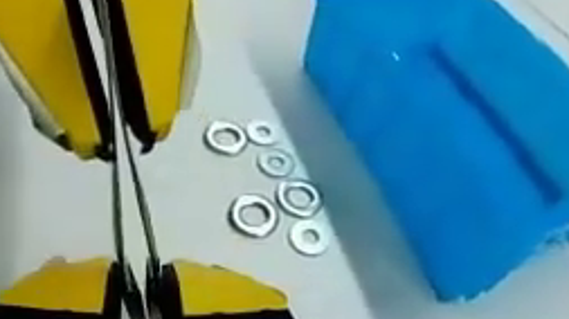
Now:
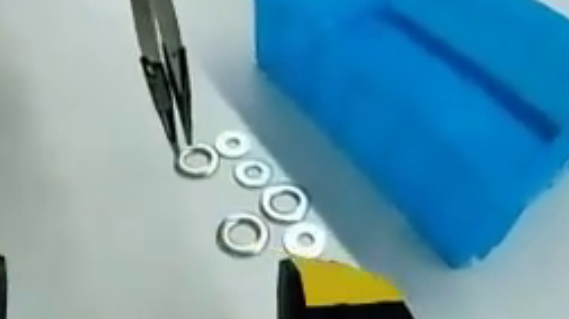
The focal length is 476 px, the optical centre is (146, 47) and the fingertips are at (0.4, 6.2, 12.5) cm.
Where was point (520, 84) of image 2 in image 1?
[539, 146]
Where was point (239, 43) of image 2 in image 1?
[291, 41]
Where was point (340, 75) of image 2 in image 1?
[379, 94]
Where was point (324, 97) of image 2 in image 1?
[359, 111]
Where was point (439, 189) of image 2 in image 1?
[444, 223]
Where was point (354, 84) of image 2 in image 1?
[390, 106]
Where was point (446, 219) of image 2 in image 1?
[445, 252]
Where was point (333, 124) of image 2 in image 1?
[362, 138]
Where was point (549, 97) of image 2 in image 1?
[563, 164]
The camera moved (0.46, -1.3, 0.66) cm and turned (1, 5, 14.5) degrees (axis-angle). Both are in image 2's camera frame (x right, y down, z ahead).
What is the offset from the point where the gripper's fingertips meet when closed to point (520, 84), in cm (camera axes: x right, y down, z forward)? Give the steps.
In image 1: (539, 146)
Lens distortion: too large to triangulate
Estimated depth ~ 18.4 cm
Right of the camera ~ 18.8 cm
Down from the camera ~ 1.8 cm
From the fingertips = (right, down, depth) - fingertips = (18.8, 1.8, 18.4) - (0.4, 6.2, 12.5) = (18.4, -4.4, 5.9) cm
Is that point where the fingertips would close? no
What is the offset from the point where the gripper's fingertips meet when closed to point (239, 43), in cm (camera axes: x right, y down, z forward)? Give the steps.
In image 1: (291, 41)
Lens distortion: too large to triangulate
Estimated depth ~ 26.5 cm
Right of the camera = (x - centre x) * depth / focal length = (239 - 146) * 26.5 / 476 = 5.2 cm
Down from the camera = (y - centre y) * depth / focal length = (43 - 47) * 26.5 / 476 = -0.2 cm
From the fingertips = (right, down, depth) - fingertips = (5.2, -0.2, 26.5) - (0.4, 6.2, 12.5) = (4.8, -6.4, 14.0) cm
Is that point where the fingertips would close? no
